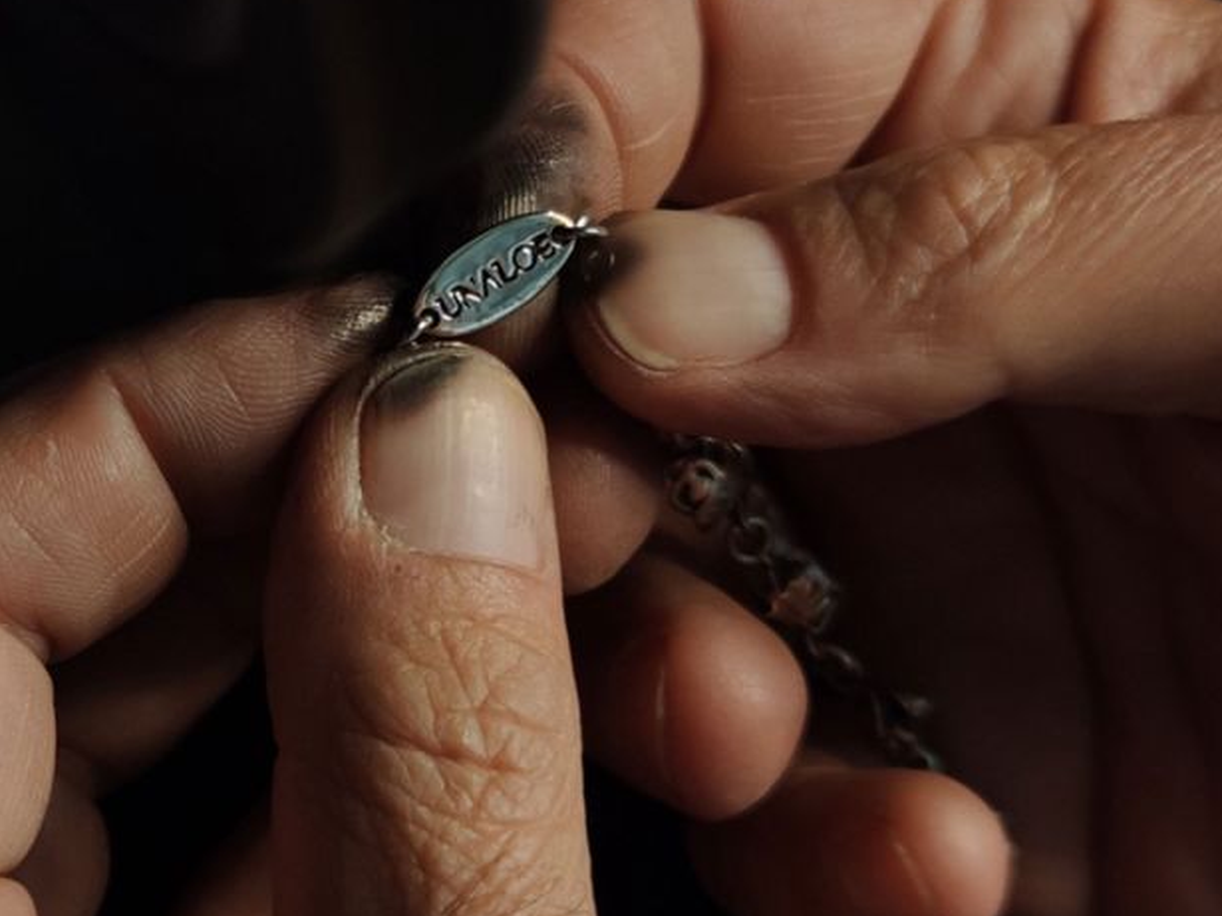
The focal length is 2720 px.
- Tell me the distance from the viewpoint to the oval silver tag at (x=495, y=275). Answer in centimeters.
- 20 centimeters
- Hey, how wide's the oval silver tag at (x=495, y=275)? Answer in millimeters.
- 6 millimeters
